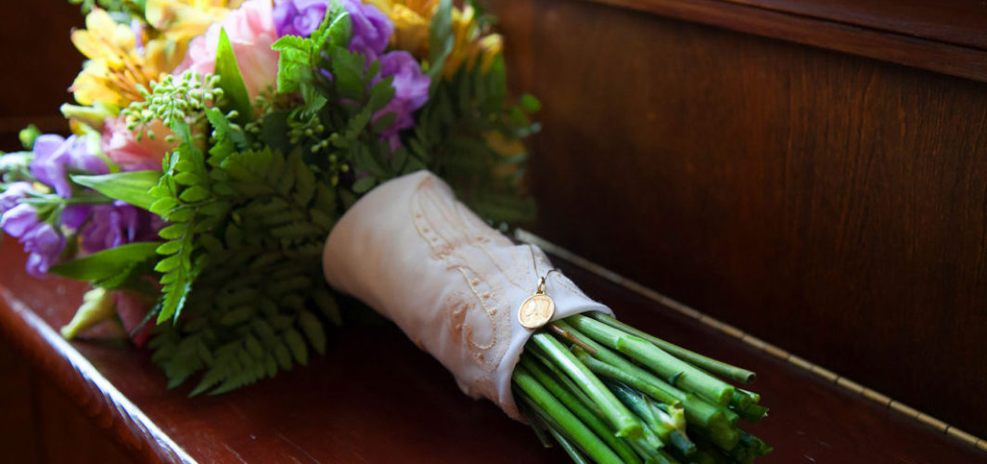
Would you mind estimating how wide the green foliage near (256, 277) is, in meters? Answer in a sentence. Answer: From the image, the width of the green foliage near (256, 277) is estimated at 0.082 m.
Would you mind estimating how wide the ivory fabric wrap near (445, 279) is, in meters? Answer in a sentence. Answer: From the image, the width of the ivory fabric wrap near (445, 279) is estimated at 0.072 m.
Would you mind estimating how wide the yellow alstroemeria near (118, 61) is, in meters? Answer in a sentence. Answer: From the image, the width of the yellow alstroemeria near (118, 61) is estimated at 0.052 m.
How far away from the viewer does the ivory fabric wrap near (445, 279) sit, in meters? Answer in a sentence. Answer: The camera sees the ivory fabric wrap near (445, 279) at a depth of 0.691 m.
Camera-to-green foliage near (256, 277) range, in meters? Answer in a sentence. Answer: The green foliage near (256, 277) is at a depth of 0.750 m.
